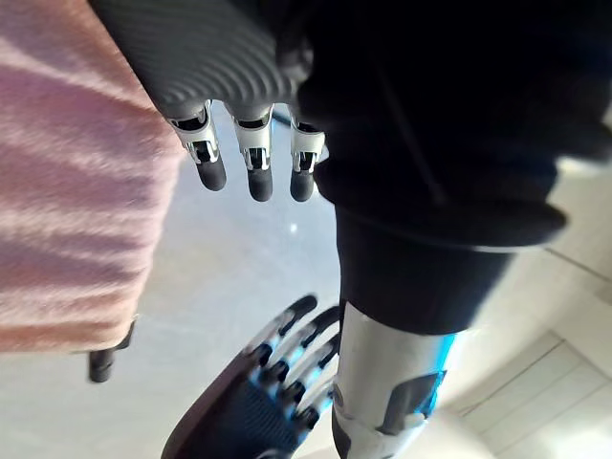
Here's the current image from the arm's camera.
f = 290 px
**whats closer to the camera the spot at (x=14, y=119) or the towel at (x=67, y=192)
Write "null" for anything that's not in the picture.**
the spot at (x=14, y=119)

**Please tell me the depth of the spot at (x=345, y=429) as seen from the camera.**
14.0 cm

